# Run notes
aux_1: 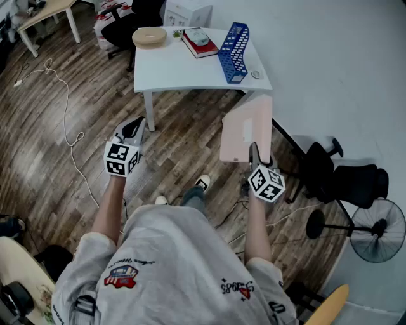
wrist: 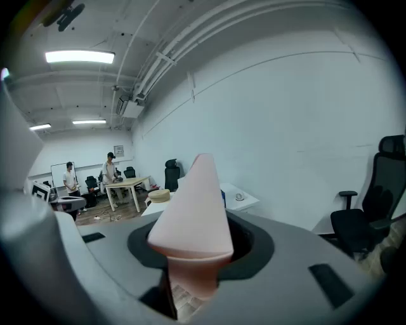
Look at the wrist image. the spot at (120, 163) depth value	13 feet.
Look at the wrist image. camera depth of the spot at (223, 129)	4 feet.
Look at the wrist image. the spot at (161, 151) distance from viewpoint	8 feet.
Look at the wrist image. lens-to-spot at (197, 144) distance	5 feet.
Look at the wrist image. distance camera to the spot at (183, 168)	6 feet.
